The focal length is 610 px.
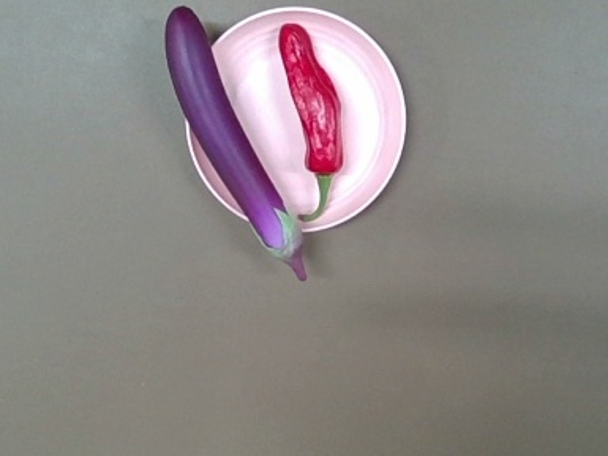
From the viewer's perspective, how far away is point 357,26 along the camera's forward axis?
57.0cm

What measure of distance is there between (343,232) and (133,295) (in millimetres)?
222

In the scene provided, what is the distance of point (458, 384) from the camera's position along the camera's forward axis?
0.63m

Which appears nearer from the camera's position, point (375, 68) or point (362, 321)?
point (375, 68)

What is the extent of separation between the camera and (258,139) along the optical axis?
586mm

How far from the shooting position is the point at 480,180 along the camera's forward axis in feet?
1.93

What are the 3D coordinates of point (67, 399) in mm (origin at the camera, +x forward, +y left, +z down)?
(646, 253, 184)

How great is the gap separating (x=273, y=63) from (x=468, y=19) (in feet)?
0.59

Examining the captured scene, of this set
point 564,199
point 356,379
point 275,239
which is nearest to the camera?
point 275,239

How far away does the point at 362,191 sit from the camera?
1.911 ft

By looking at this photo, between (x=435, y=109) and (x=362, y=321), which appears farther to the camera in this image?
(x=362, y=321)

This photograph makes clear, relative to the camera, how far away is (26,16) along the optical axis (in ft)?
1.89

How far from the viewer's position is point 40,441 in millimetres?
656

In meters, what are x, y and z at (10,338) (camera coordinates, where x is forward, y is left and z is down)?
(0.634, 0.306, 0.115)

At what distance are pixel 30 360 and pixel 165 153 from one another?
0.26 metres

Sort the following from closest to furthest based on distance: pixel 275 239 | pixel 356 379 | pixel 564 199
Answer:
pixel 275 239, pixel 564 199, pixel 356 379

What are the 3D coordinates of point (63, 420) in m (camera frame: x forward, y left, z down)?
(0.650, 0.259, 0.208)

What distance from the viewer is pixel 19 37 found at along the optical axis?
0.58 metres

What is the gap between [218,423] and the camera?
25.40 inches

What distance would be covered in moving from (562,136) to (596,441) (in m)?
0.33

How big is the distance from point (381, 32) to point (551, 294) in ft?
1.00

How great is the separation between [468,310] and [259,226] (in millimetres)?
231
